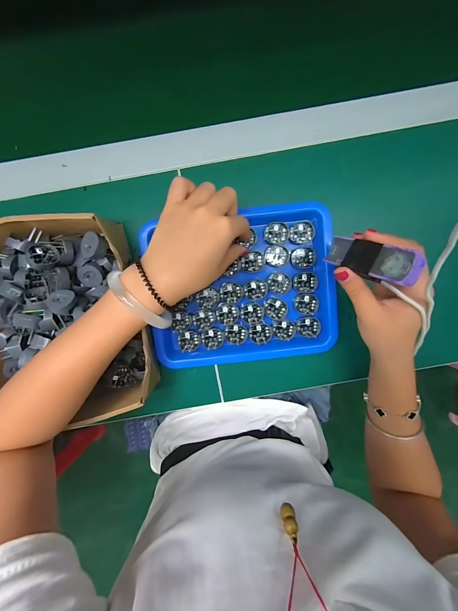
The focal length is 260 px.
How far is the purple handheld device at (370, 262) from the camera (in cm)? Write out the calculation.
Opposite edges: (329, 251), (423, 271)
Real size ≈ 8.2 cm
Size in the image = sqrt((423 - 329)^2 + (271 - 251)^2) = 96 px
Depth = focal length * real size / size in the image = 260 * 8.2 / 96 = 22.2 cm
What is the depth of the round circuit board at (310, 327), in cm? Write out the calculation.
Opposite edges: (296, 327), (321, 327)
Real size ≈ 3.1 cm
Size in the image = 321 - 296 = 25 px
Depth = focal length * real size / size in the image = 260 * 3.1 / 25 = 32.2 cm
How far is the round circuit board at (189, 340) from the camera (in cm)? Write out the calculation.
Opposite edges: (177, 341), (200, 341)
Real size ≈ 2.8 cm
Size in the image = 200 - 177 = 23 px
Depth = focal length * real size / size in the image = 260 * 2.8 / 23 = 31.7 cm
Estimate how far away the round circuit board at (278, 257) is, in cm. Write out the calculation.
Opposite edges: (264, 256), (289, 256)
Real size ≈ 3.0 cm
Size in the image = 289 - 264 = 25 px
Depth = focal length * real size / size in the image = 260 * 3.0 / 25 = 31.2 cm
